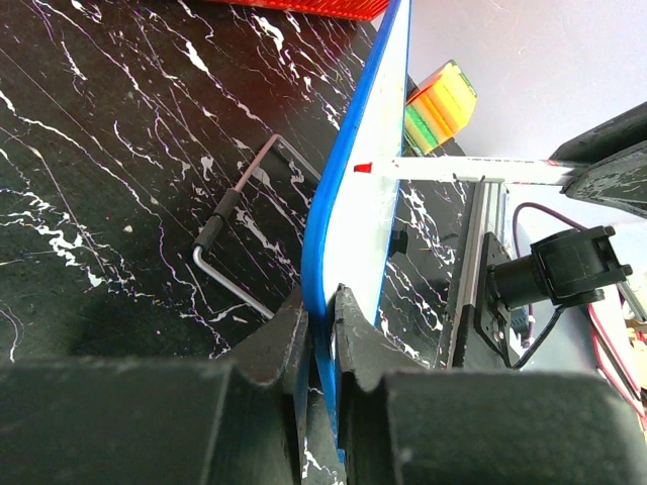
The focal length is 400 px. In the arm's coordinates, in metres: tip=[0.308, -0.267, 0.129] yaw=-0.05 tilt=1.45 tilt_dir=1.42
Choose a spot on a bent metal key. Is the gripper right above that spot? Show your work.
Bent metal key: at (211, 230)
Where the gripper would land: (319, 297)
Error right in the image ≈ 0.002 m
Error up in the image ≈ 0.088 m
Image right, in the arm's axes = (cos(yaw), sin(yaw)) = (cos(-0.05), sin(-0.05)) = (0.999, -0.050)
Image up, in the arm's axes = (-sin(yaw), cos(yaw)) = (0.050, 0.999)
Move = error right · image right + error up · image up = 0.002 · (0.999, -0.050) + 0.088 · (0.050, 0.999) = (0.006, 0.088) m
New position = tip + move = (0.308, -0.267) + (0.006, 0.088) = (0.314, -0.179) m
Distance to move = √(0.006² + 0.088²) = 0.088 m
Lined up (within 0.02 m)? 0.088 ≥ 0.02, so no
